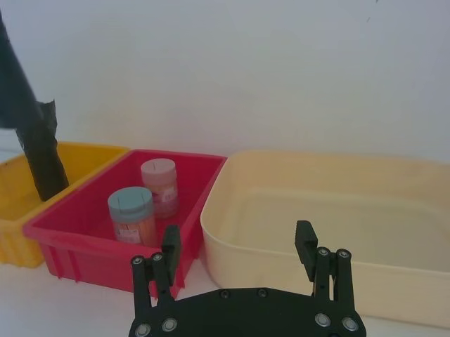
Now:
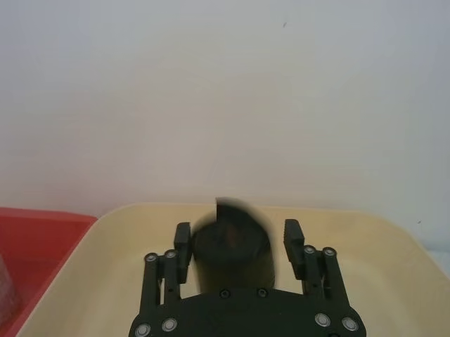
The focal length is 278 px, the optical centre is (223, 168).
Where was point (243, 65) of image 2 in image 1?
[337, 30]
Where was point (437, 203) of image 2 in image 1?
out of view
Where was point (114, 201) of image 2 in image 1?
[228, 142]
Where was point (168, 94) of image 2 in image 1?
[279, 55]
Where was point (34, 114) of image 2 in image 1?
[180, 76]
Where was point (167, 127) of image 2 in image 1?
[276, 80]
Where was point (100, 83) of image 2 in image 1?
[232, 50]
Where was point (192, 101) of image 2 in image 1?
[296, 59]
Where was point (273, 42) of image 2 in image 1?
[361, 10]
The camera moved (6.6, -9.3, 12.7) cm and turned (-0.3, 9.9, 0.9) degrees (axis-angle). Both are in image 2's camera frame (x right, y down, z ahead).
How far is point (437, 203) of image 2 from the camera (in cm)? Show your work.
Match in image 1: out of view, so can't triangulate
Depth by eye: about 30.3 cm
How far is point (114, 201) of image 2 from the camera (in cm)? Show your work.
Match in image 1: (228, 142)
Lens distortion: small
Without the rotation = (228, 142) rotated by (0.3, -9.9, -0.9) degrees = (179, 141)
Parallax in x = 179 - 114 = 65 px
Pixels from centre = 179 - 223 = -44 px
Depth = (focal length * move right - pixels from centre * move ahead) / parallax = (278 * 6.6 - (-44) * 12.7) / 65 = (1834.8 - (-558.8)) / 65 = 2393.6 / 65 = 36.8 cm
